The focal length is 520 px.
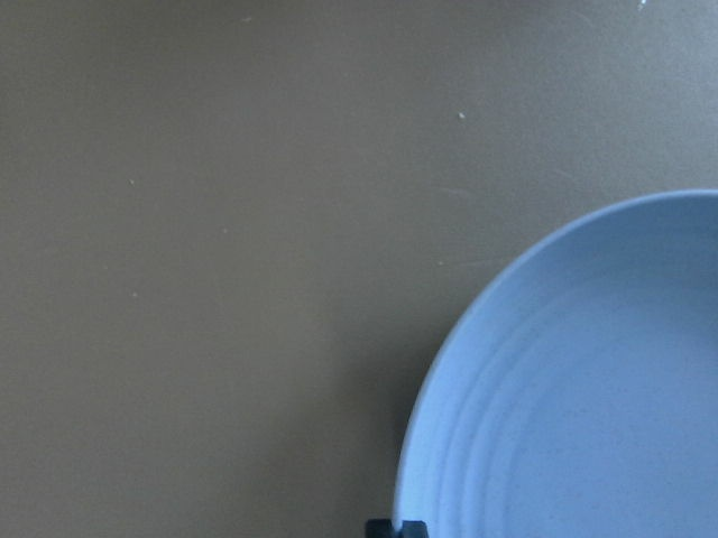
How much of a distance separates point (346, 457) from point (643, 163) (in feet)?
0.849

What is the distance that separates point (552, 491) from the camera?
0.211m

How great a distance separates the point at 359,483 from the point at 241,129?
0.181 meters

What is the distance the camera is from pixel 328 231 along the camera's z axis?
0.862 feet

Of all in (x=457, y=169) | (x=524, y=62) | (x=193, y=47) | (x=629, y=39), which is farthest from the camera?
(x=629, y=39)

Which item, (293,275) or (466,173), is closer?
(293,275)

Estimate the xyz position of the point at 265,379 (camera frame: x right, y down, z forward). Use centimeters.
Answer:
(-4.4, 5.0, 24.4)

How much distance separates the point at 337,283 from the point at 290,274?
0.079 feet

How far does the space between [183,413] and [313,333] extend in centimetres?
6.8

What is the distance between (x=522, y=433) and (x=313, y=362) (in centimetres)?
9.9

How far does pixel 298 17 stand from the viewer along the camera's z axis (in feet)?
0.895

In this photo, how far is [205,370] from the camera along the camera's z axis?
237mm

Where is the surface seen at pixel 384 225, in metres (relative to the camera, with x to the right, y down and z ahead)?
(0.013, -0.024, 0.272)

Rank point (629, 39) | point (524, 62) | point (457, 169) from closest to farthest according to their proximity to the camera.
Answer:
point (457, 169) < point (524, 62) < point (629, 39)

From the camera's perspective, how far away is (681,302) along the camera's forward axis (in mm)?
224

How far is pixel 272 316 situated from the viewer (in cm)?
24.9

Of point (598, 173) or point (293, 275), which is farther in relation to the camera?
point (598, 173)

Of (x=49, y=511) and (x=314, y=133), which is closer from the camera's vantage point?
(x=49, y=511)

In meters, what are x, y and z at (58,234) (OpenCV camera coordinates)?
(-0.131, -0.016, 0.227)

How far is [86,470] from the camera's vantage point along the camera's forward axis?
0.715ft

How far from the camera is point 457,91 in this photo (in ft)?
0.970

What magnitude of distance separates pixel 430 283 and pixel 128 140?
0.533ft

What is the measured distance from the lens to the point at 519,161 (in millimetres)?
303
